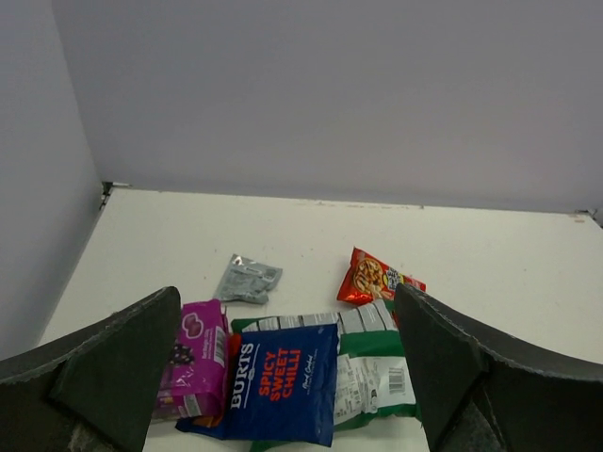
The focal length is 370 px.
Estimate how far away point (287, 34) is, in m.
0.595
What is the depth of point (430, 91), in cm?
68.1
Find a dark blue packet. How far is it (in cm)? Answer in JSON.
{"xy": [285, 372], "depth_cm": 42.3}
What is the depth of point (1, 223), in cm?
46.1
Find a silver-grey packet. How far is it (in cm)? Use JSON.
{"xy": [248, 280], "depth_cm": 59.5}
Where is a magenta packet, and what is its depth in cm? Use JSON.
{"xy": [193, 380], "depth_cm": 39.6}
